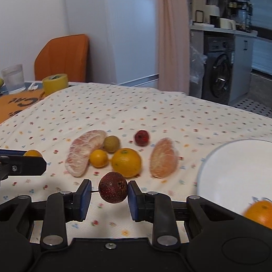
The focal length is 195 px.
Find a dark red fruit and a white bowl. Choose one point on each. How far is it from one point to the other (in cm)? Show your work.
Dark red fruit: pixel (113, 187), depth ≈ 13.6 cm
White bowl: pixel (243, 163), depth ≈ 21.3 cm
Difference across the image ≈ 17.4 cm
Depth difference = 21.3 - 13.6 = 7.7 cm
Straight-line distance = √(difference across the image² + depth difference²) = √(17.4² + 7.7²) = 19.0 cm
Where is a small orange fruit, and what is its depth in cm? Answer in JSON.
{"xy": [98, 158], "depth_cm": 26.3}
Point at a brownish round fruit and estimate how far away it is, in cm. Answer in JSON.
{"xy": [112, 143], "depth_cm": 28.6}
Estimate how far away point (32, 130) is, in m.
0.382
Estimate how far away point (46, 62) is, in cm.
120.3
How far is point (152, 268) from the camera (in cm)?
4.5
